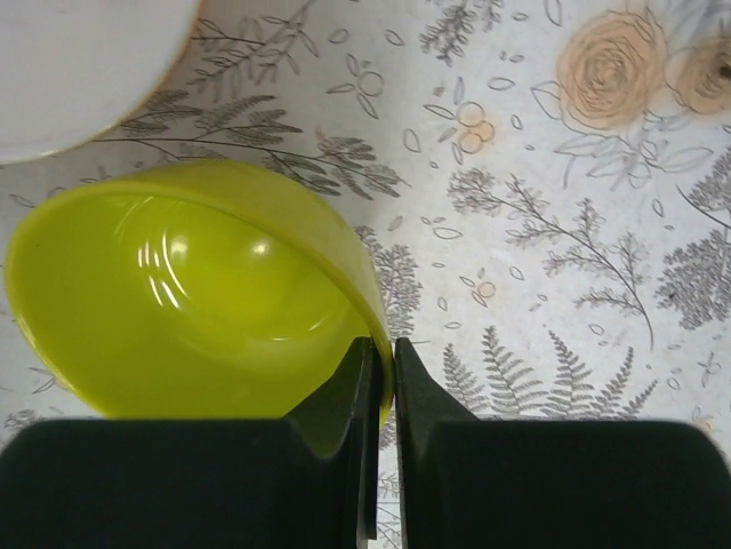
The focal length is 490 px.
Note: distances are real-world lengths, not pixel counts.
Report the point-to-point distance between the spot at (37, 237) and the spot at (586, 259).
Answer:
~193 millimetres
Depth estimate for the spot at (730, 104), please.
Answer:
~175 millimetres
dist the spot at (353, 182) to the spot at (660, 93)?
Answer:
~117 millimetres
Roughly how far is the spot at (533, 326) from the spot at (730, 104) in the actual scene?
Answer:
~114 millimetres
